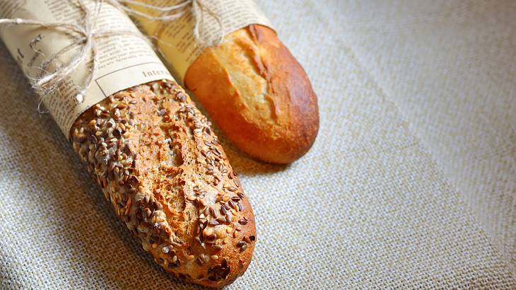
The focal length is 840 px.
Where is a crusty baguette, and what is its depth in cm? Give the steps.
Pixel: (169, 181)
Edges: (109, 96), (235, 277)
Size in the image = √((235 − 109)² + (277 − 96)²) = 221 px
Actual size ≈ 13.0 cm
Distance = focal length × actual size ÷ size in the image = 840 × 13.0 ÷ 221 = 49.4 cm
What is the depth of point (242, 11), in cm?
57.7
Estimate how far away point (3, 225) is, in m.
0.513
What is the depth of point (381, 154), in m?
0.584
